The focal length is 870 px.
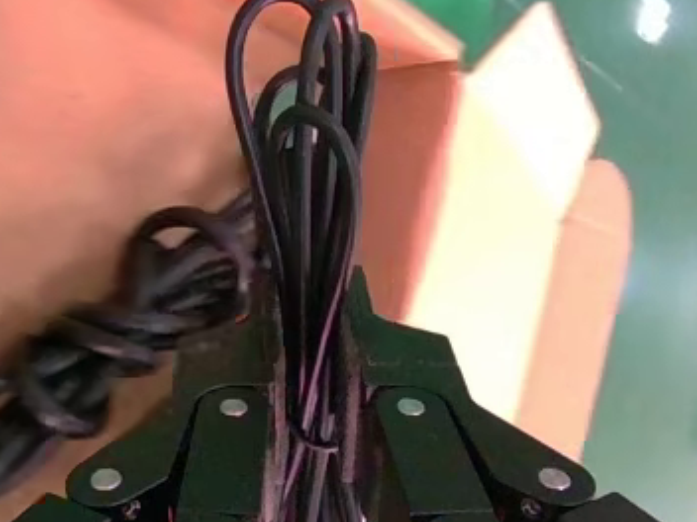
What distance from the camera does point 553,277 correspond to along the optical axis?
1.485 feet

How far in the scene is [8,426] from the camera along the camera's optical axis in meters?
0.225

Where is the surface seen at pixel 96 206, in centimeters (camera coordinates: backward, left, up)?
(-25.8, 7.7, 1.7)

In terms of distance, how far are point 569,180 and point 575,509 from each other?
0.362 metres

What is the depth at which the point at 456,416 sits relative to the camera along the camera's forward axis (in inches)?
4.50

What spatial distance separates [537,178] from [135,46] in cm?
20.8

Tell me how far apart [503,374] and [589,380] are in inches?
3.13

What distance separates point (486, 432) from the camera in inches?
4.38

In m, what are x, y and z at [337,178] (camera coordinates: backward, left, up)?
(-0.141, 0.002, 0.013)

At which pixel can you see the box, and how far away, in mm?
[6, 68], 235 mm

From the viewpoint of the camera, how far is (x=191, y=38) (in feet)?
0.914

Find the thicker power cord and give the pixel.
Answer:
(64, 343)

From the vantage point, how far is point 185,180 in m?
0.281

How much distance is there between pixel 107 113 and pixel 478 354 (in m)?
0.209

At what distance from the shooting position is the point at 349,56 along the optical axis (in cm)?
14.8

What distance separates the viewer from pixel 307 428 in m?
0.142
